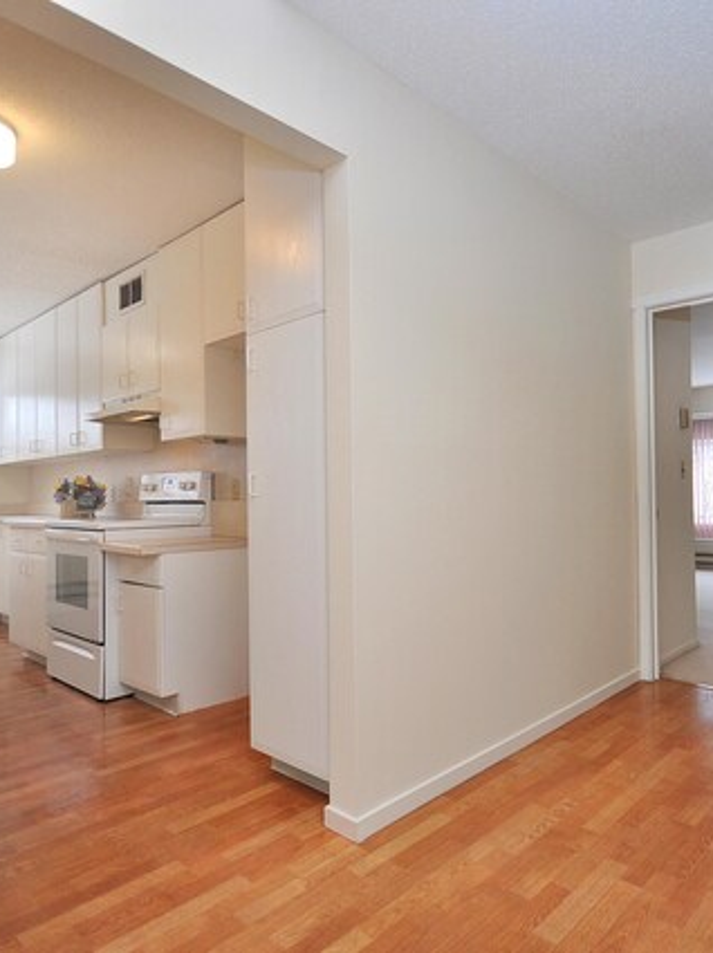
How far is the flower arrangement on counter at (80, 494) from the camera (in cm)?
430.1
